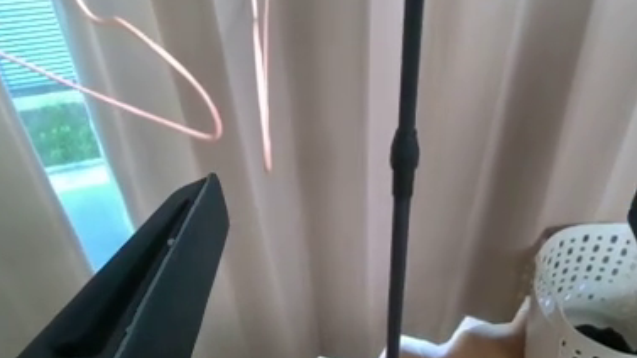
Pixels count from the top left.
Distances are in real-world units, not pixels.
Question: Find the distance between pixel <570, 235> and pixel <430, 220>.
Answer: 0.395 m

Question: what's the gap in depth from pixel <152, 59> to pixel <332, 130>
Answer: 0.150 m

Question: Tell me the distance between pixel <615, 311> and pixel <137, 161>.
Answer: 1.209 m

Question: At what distance from the camera does pixel <137, 161> appear?
Answer: 0.759 m

Question: camera distance: pixel <615, 311> less than pixel <430, 220>? Write 1 for yes and 0 for no.
Answer: 0

Question: Camera-to-pixel <570, 235> range?
Answer: 1.230 m

